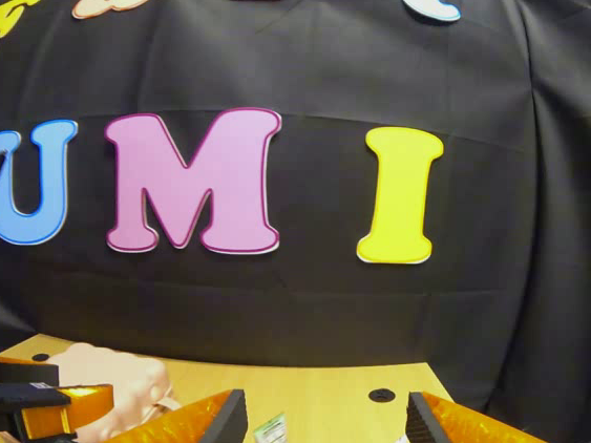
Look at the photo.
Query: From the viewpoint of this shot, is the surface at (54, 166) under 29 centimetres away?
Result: No
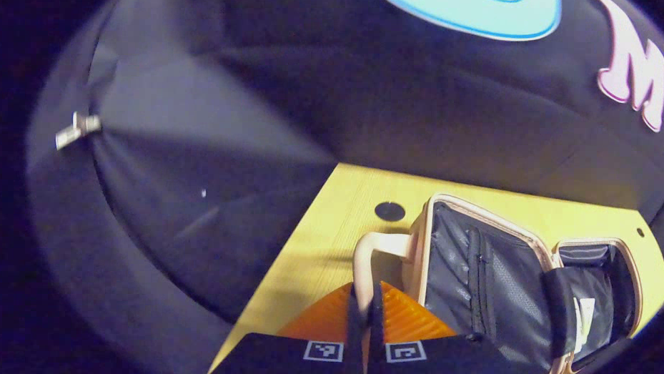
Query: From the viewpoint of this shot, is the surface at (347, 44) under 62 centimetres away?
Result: Yes
